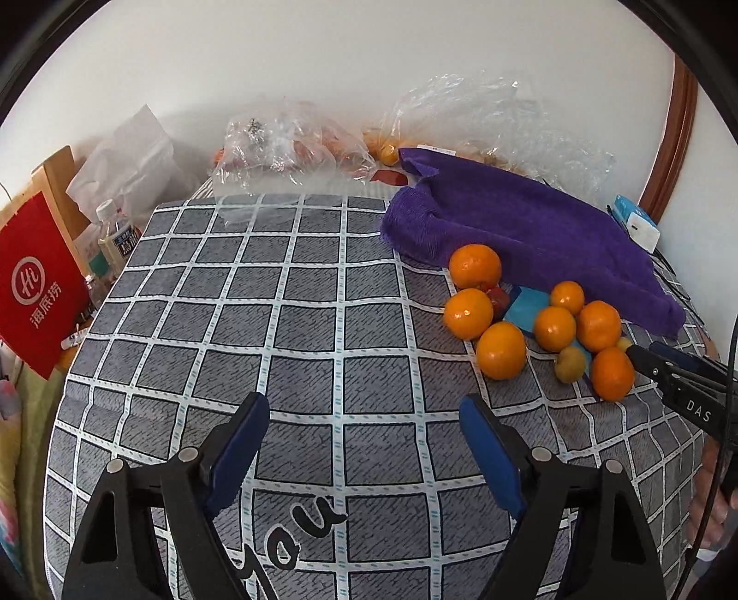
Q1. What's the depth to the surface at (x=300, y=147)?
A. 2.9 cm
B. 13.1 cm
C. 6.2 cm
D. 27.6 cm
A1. D. 27.6 cm

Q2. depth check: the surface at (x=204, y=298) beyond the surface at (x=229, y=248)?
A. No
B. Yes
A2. A. No

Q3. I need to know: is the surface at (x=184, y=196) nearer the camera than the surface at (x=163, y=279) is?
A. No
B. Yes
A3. A. No

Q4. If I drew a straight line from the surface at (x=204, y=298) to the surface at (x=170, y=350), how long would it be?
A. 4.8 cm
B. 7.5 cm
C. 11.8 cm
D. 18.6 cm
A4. A. 4.8 cm

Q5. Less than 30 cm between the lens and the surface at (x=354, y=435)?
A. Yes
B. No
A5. A. Yes

